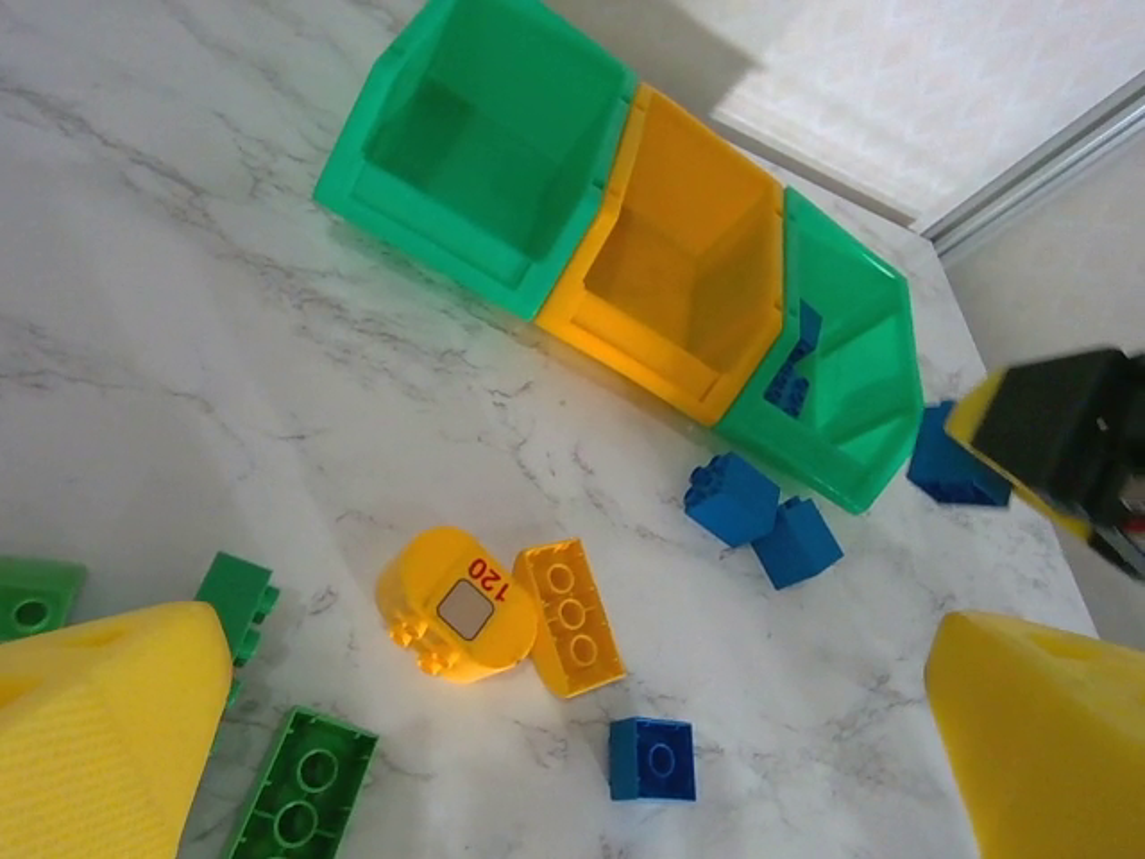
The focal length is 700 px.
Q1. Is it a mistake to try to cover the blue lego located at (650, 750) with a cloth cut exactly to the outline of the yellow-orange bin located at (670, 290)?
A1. no

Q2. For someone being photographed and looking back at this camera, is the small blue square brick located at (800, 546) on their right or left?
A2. left

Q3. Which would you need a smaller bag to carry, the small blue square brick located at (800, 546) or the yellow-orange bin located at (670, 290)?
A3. the small blue square brick

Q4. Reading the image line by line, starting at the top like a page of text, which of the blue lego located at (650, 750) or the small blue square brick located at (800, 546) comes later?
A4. the blue lego

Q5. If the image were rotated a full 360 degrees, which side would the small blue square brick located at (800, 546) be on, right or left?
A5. right

